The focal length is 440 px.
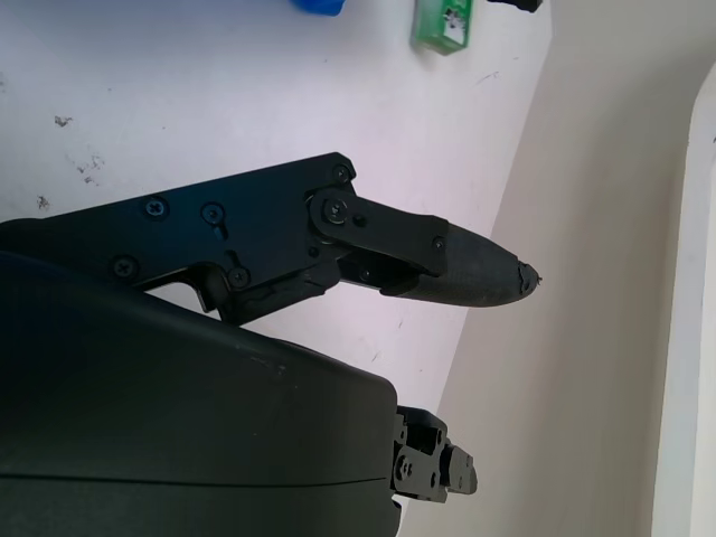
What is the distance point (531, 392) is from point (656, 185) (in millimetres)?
410

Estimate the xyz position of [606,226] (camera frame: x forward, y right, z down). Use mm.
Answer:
(711, 390, -70)

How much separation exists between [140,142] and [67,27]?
0.047 meters

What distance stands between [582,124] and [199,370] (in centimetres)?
84.7

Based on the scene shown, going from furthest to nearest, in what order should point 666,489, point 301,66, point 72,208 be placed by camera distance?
point 666,489
point 301,66
point 72,208

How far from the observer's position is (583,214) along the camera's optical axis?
0.718 meters

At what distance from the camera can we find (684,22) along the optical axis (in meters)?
0.802

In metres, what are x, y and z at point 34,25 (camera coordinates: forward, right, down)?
(0.151, -0.115, -0.084)

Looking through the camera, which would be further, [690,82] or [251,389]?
[690,82]

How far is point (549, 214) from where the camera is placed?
0.718 meters

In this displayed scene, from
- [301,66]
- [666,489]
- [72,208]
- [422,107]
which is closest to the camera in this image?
[72,208]

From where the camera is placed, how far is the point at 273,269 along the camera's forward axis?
0.080 meters

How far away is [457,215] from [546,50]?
0.447 m

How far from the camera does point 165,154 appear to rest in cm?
20.2

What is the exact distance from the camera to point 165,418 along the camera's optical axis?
5.7 cm

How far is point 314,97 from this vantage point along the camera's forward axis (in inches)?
11.31

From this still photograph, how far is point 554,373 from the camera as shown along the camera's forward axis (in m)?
0.652

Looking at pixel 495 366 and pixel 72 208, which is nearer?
pixel 72 208

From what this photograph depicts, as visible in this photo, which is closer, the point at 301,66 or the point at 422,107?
the point at 301,66

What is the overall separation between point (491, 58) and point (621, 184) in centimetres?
34.4

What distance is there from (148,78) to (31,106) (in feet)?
0.160

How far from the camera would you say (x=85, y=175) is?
0.569 ft

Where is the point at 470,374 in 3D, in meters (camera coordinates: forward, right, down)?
(0.650, 0.152, 0.155)
